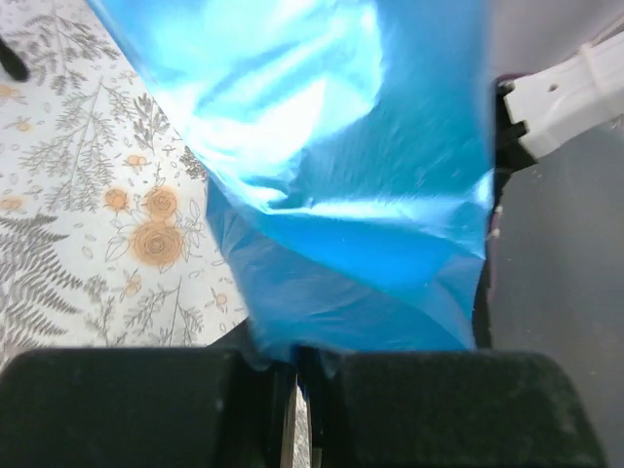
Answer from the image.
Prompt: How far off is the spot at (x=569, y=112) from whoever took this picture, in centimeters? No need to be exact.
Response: About 32 cm from the camera.

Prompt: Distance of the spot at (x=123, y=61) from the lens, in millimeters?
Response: The depth is 404 mm.

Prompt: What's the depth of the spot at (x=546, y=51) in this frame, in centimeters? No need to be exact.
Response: Around 62 cm.

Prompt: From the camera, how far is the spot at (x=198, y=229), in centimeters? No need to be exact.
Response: Estimated at 37 cm.

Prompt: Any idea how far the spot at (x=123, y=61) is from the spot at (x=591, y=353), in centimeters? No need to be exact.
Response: 66 cm or so.

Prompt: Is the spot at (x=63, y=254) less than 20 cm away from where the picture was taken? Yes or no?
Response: no

